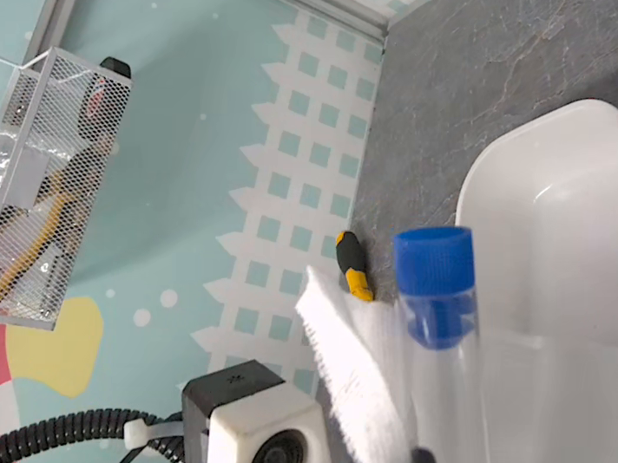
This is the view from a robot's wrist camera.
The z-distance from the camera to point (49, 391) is 73.9 cm.
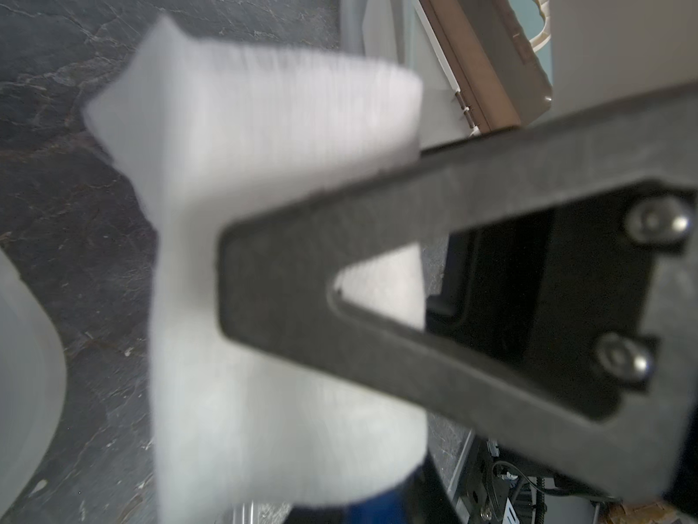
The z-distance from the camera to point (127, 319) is 18.0 cm.
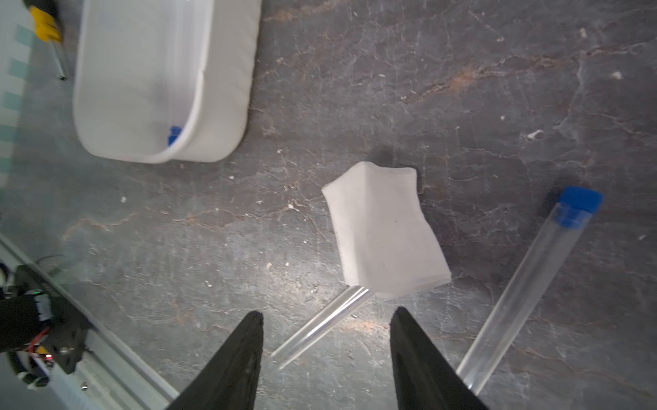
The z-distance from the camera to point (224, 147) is 20.6 cm.
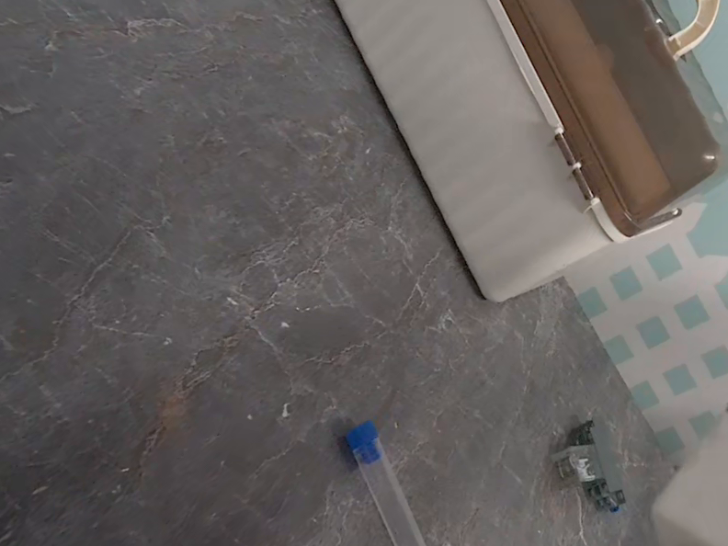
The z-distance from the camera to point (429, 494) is 37.3 cm.
